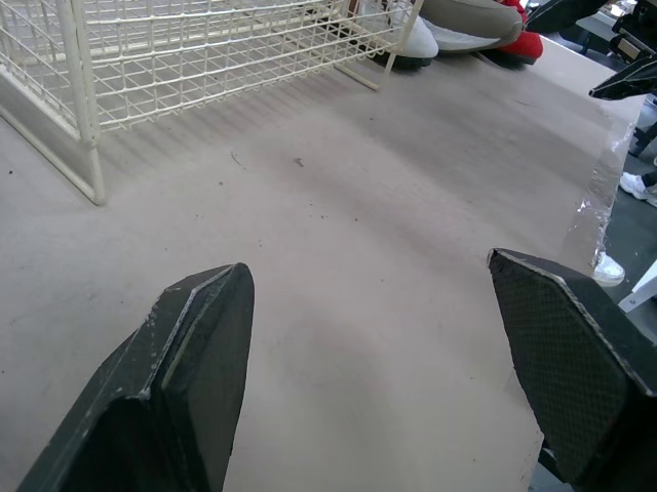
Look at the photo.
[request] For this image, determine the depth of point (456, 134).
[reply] The depth is 0.31m.
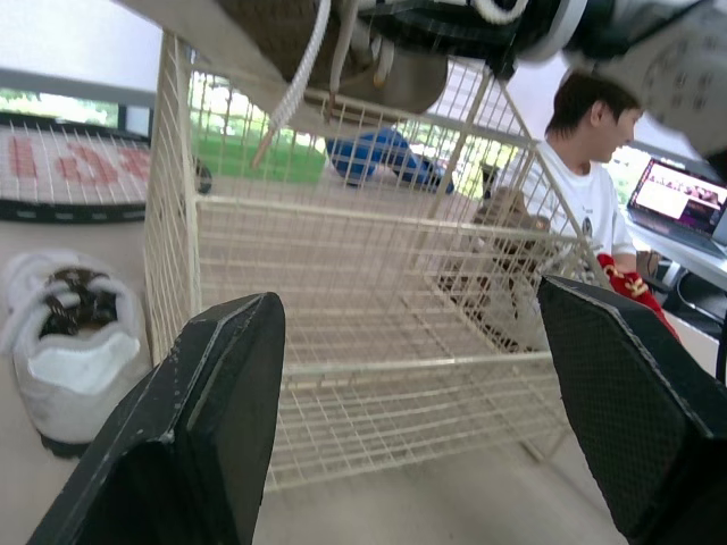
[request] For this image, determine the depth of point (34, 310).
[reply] The depth is 0.23m.
